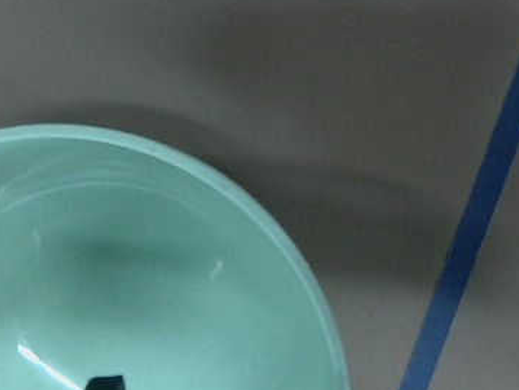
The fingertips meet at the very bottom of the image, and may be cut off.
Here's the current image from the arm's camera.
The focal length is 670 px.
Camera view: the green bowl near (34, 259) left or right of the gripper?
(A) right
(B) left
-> (B) left
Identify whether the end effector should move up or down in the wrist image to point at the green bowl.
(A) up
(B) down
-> (A) up
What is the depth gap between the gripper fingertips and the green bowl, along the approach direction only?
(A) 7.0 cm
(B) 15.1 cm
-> (A) 7.0 cm
